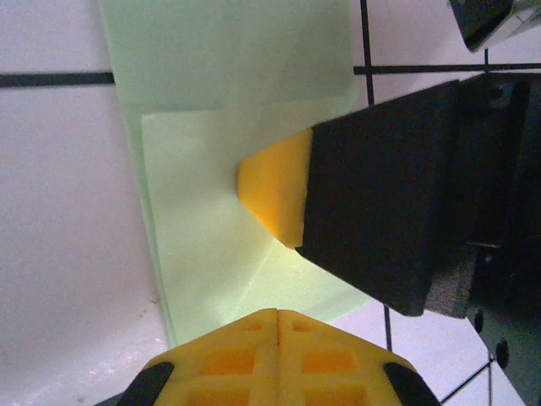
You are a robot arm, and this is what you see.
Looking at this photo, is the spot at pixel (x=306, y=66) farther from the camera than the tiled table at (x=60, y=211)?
Yes
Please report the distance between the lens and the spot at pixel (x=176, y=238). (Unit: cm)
The spot at pixel (x=176, y=238) appears at a camera distance of 11.2 centimetres.
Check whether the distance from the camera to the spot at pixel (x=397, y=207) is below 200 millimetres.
Yes
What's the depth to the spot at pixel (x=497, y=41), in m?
The z-distance from the camera to the spot at pixel (x=497, y=41) is 0.114 metres.
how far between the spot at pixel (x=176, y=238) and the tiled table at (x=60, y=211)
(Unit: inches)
From the spot at pixel (x=176, y=238) to the tiled table at (x=60, y=211) it is 1.4 inches.
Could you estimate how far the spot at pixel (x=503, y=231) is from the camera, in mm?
The spot at pixel (x=503, y=231) is at a depth of 69 millimetres.
